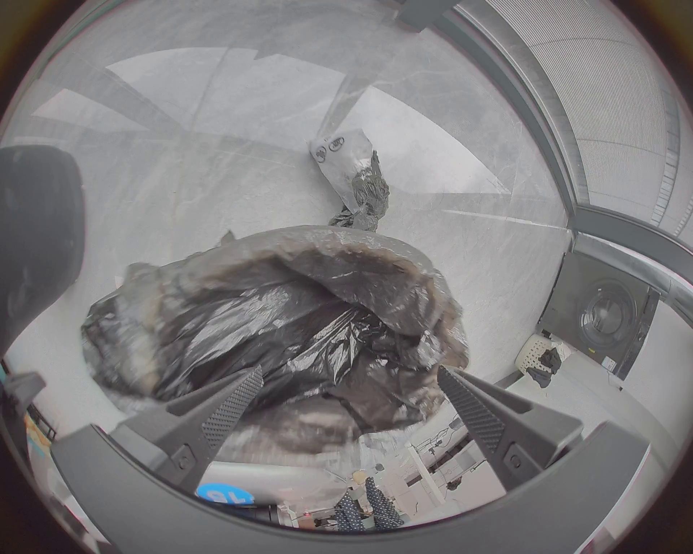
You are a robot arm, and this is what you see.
From this vantage point, how far off is pixel (218, 239)? Measure in centimetres. 25.4 cm
What depth does the camera see pixel (314, 145) at? Measure in centimetres. 24.6 cm
Need depth of pixel (222, 157) from the camera. Measure in centimetres. 21.4 cm
